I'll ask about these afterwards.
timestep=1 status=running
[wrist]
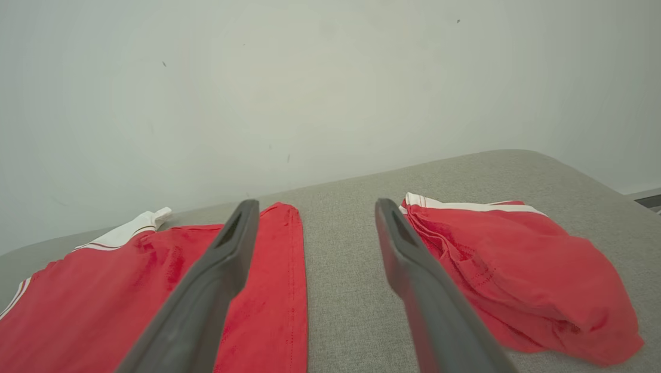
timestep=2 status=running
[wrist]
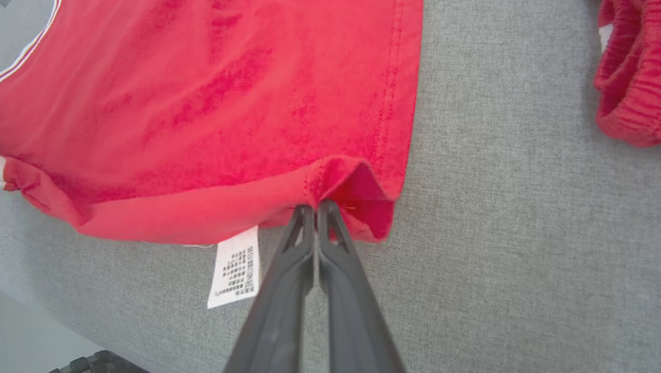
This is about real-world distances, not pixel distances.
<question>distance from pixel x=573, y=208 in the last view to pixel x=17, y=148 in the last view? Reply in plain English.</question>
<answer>A string stretched from pixel x=573, y=208 in the last view to pixel x=17, y=148 in the last view would measure 15.2 inches.</answer>
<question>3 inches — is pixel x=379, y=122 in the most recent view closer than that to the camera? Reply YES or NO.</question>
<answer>NO</answer>
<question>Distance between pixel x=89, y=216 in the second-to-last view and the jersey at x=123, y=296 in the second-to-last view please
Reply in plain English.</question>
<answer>The direct distance between pixel x=89, y=216 in the second-to-last view and the jersey at x=123, y=296 in the second-to-last view works out to 20.5 inches.</answer>
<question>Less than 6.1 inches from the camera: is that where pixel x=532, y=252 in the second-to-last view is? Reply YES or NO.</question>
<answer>NO</answer>
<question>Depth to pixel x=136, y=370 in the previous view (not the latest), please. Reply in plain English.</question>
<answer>The camera depth at pixel x=136, y=370 in the previous view (not the latest) is 2.1 inches.</answer>
